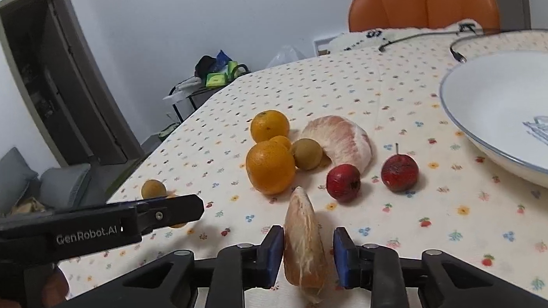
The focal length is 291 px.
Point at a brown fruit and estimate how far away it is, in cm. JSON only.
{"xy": [307, 153], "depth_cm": 23.3}
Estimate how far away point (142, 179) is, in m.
0.34
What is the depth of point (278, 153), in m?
0.21
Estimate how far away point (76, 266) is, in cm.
22.7
